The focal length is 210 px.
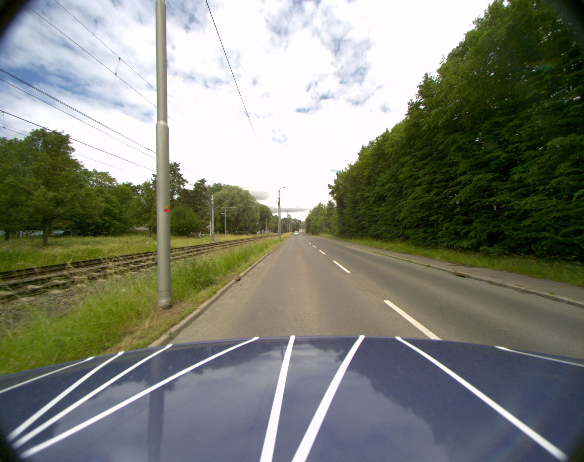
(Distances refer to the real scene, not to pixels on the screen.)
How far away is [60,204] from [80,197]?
1.88 metres

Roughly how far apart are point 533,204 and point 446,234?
4385 millimetres

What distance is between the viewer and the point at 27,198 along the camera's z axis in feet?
61.3

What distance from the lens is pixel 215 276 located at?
7.20 meters

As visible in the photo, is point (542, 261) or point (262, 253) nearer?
point (542, 261)

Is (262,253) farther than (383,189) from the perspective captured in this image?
No

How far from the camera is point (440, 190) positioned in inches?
526

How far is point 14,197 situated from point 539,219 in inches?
1231

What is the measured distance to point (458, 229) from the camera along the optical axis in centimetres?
1184

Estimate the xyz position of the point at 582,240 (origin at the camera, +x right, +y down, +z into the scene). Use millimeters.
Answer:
(9860, 250, 6998)

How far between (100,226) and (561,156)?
5215 centimetres

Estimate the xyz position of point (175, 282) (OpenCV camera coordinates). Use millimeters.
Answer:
(-3015, 1262, 5268)

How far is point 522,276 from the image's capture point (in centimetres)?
697

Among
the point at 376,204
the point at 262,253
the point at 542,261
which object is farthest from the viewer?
the point at 376,204

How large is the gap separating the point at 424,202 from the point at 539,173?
5824 mm

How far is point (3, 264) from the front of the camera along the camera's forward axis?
10.9 meters

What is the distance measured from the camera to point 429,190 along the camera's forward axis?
13591 millimetres

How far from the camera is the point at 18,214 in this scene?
1531 cm

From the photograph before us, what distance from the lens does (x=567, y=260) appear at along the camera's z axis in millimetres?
7356

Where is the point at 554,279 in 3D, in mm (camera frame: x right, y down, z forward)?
(7863, 1374, 6168)

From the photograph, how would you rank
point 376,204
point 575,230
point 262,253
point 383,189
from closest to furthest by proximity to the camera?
point 575,230 < point 262,253 < point 383,189 < point 376,204

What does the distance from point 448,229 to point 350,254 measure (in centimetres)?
607
